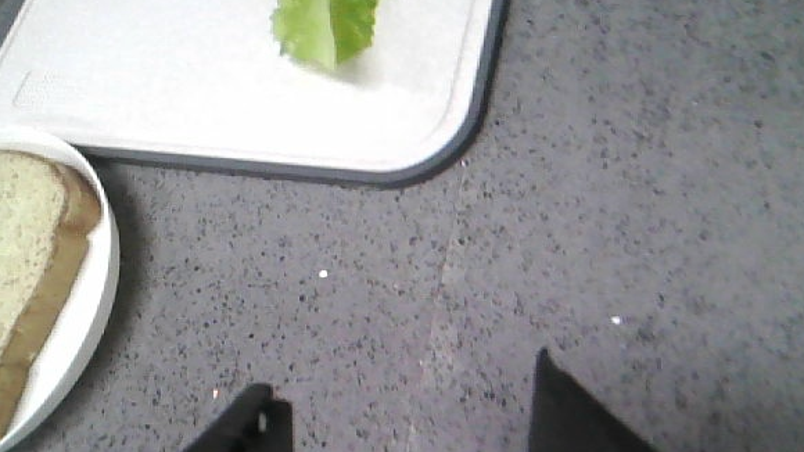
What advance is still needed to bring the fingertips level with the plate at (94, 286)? 19.9cm
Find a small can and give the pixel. Not in view
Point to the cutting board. (205, 79)
